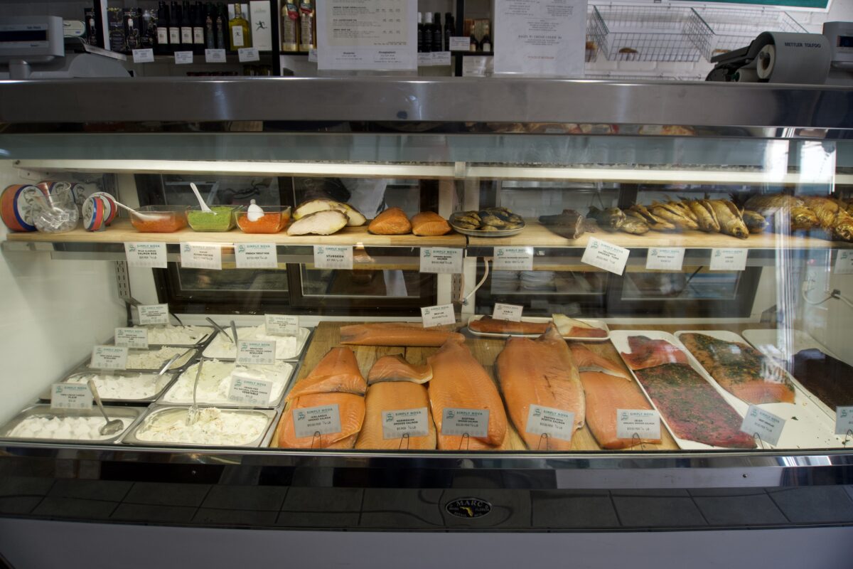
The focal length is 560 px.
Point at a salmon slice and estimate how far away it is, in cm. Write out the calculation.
Location: (540, 382)
Edges: (529, 338), (555, 449)
Size in the image = sqrt((555 - 529)**2 + (449 - 338)**2) = 114 px
Physical size ~ 31.0 cm
Distance from the camera = focal length * physical size / size in the image = 560 * 31.0 / 114 = 152.3 cm
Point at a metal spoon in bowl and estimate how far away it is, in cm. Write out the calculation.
Location: (110, 422)
Edges: (89, 380), (114, 433)
Size in the image = sqrt((114 - 89)**2 + (433 - 380)**2) = 59 px
Physical size ~ 14.9 cm
Distance from the camera = focal length * physical size / size in the image = 560 * 14.9 / 59 = 141.4 cm
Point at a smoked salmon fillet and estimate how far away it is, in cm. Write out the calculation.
Location: (397, 334)
Edges: (340, 333), (464, 336)
Size in the image = sqrt((464 - 340)**2 + (336 - 333)**2) = 124 px
Physical size ~ 39.5 cm
Distance from the camera = focal length * physical size / size in the image = 560 * 39.5 / 124 = 178.4 cm
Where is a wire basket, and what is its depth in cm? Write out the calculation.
Location: (645, 33)
Edges: (593, 27), (709, 34)
Size in the image = sqrt((709 - 593)**2 + (34 - 27)**2) = 116 px
Physical size ~ 64.6 cm
Distance from the camera = focal length * physical size / size in the image = 560 * 64.6 / 116 = 311.9 cm
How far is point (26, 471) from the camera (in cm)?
122.7
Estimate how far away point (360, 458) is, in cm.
119.3
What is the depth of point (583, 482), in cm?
118.8
